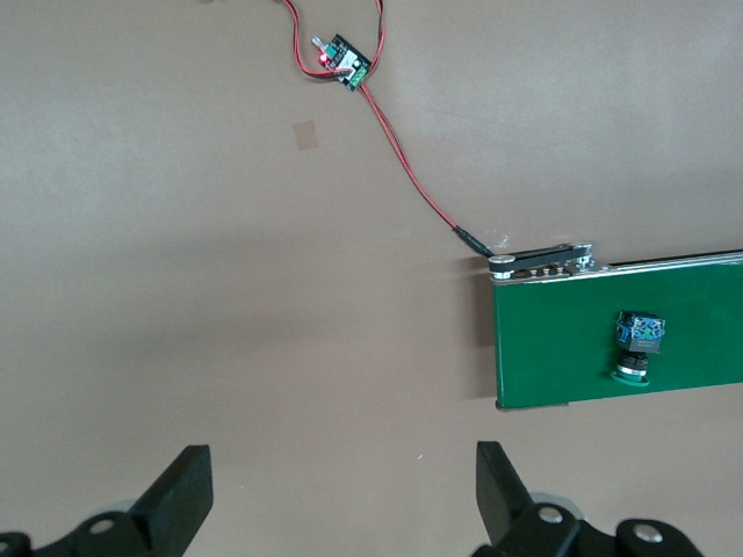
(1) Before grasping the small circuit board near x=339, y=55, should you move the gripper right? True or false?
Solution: false
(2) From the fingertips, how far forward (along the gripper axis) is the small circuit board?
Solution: 33.7cm
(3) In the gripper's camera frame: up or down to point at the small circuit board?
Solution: up
